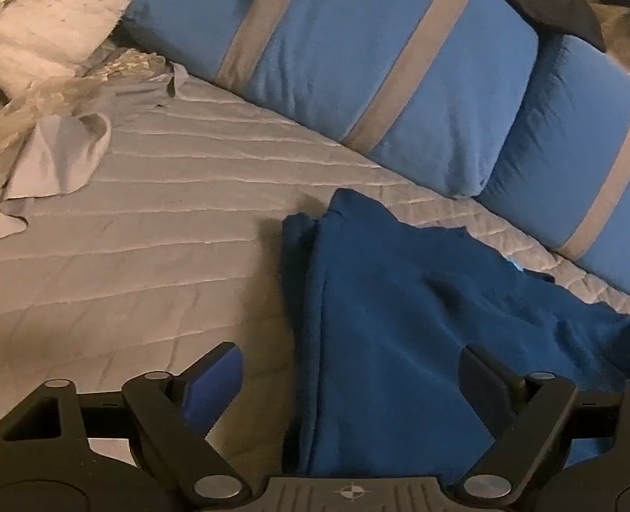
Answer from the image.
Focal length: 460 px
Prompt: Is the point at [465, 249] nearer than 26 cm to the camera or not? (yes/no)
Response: no

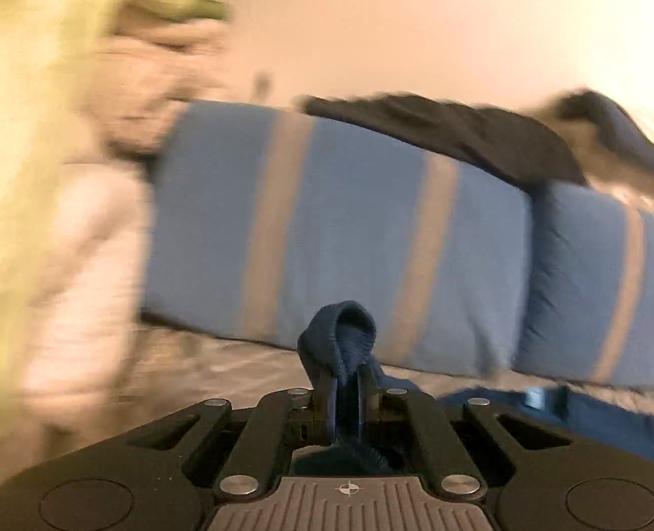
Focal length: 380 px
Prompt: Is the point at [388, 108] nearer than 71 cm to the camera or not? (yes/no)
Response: yes

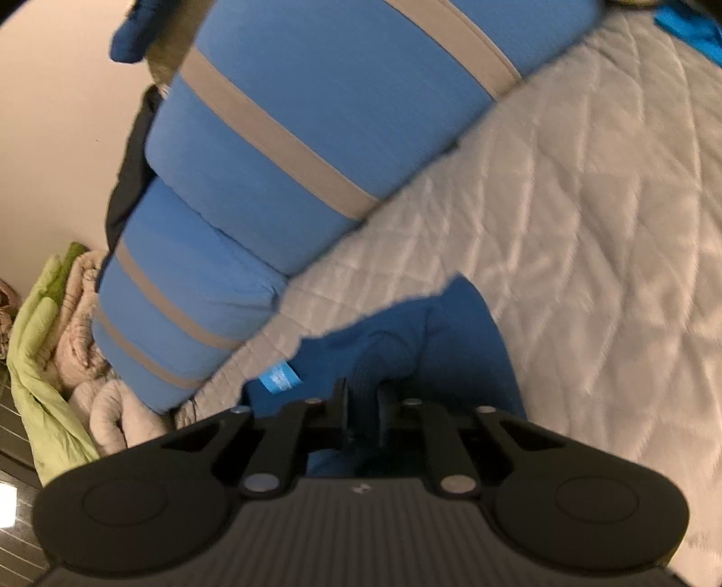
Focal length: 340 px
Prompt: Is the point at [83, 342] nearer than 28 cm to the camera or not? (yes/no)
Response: no

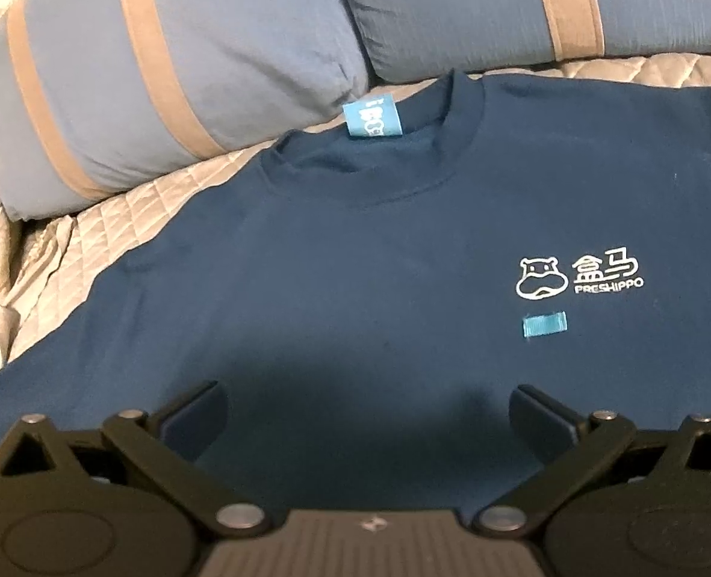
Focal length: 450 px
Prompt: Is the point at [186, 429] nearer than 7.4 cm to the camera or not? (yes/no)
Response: no

